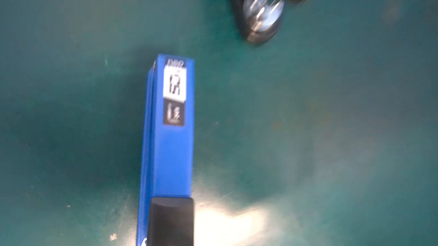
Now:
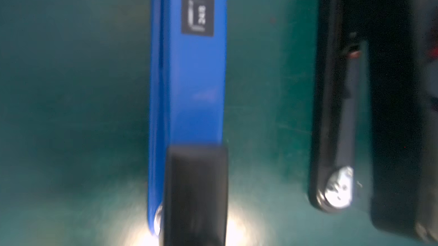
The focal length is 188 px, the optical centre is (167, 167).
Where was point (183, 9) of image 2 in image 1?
moved
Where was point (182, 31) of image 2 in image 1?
moved
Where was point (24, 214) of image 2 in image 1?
out of view
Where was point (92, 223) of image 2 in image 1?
[34, 92]
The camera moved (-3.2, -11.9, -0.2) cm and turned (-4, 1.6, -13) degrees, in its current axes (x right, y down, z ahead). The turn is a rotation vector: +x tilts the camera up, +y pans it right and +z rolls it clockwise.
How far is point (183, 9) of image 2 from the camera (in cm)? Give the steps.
In image 1: it moved, so can't triangulate
Depth ≈ 7.3 cm
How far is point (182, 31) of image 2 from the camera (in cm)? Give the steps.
In image 1: it moved, so can't triangulate
Depth ≈ 7.4 cm
